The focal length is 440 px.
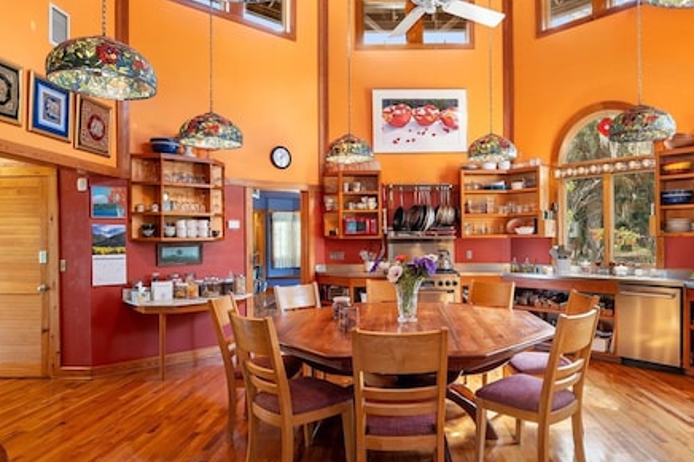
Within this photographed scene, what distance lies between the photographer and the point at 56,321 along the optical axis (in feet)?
15.9

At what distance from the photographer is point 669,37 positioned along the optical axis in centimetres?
470

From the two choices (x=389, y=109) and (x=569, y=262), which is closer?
(x=569, y=262)

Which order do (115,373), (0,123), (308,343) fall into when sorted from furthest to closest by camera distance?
1. (115,373)
2. (0,123)
3. (308,343)

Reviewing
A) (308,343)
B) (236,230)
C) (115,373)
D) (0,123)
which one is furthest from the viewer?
(236,230)

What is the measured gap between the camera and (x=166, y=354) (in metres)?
5.04

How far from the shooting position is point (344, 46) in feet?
21.3

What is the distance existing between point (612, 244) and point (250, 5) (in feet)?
18.2

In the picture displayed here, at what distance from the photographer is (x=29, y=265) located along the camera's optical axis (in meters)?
4.93

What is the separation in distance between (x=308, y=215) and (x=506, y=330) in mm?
4025

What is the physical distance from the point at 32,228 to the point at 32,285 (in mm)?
590

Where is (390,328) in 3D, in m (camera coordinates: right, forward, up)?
(0.29, 2.79, -0.63)

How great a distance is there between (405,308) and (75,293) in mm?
3617

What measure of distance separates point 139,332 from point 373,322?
317 cm

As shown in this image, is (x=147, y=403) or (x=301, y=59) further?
(x=301, y=59)

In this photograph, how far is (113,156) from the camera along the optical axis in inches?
193

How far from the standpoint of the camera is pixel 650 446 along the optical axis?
2655mm

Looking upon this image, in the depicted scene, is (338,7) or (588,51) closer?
(588,51)

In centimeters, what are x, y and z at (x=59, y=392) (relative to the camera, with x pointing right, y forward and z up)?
(-264, 437, -151)

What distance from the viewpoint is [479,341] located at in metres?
2.38

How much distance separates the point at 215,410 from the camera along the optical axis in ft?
12.3

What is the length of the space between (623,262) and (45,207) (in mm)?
6488

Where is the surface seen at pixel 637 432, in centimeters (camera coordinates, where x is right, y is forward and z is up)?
(208, 287, -144)
